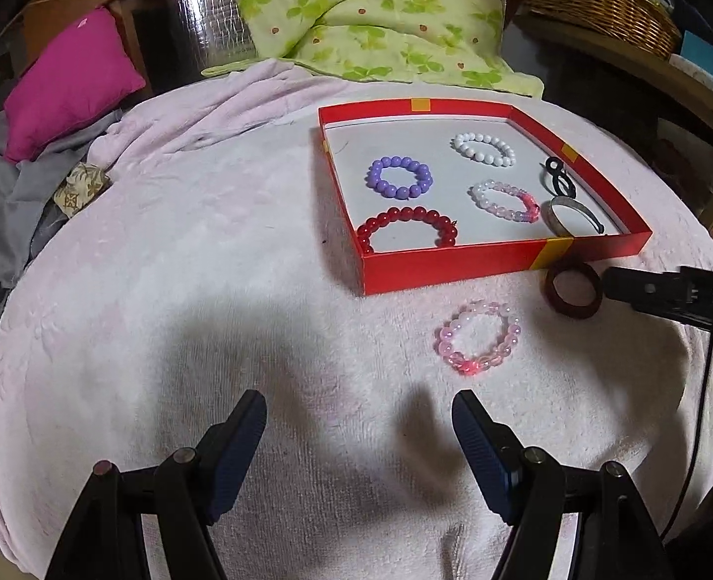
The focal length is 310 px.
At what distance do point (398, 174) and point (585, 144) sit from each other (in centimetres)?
38.5

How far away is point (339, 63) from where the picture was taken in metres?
0.57

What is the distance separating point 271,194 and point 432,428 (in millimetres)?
221

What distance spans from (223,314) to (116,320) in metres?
0.10

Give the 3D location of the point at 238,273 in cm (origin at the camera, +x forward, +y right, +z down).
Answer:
(19.3, -7.8, -1.2)

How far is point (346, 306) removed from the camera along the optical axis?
171mm

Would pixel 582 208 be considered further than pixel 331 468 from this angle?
Yes

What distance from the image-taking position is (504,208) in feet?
0.68

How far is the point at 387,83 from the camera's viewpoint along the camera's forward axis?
522 mm

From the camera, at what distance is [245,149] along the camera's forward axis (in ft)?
1.06

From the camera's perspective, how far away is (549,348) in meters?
0.15

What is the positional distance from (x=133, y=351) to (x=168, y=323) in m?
0.03

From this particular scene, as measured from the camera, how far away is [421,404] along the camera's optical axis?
134 mm

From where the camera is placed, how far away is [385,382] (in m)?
0.14

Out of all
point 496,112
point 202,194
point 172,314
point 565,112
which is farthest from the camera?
point 565,112

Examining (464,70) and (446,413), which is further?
(464,70)

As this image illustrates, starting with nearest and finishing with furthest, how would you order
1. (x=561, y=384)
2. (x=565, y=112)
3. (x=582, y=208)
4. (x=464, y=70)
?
1. (x=561, y=384)
2. (x=582, y=208)
3. (x=565, y=112)
4. (x=464, y=70)

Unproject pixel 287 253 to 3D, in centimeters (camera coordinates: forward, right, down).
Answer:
(20.2, -4.6, -2.5)

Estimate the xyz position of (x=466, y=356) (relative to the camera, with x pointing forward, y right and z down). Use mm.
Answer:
(143, 55, 33)

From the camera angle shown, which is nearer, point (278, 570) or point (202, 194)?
point (278, 570)

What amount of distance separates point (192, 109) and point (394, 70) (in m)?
0.42

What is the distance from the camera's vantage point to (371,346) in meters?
0.15

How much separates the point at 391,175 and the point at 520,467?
0.23 metres
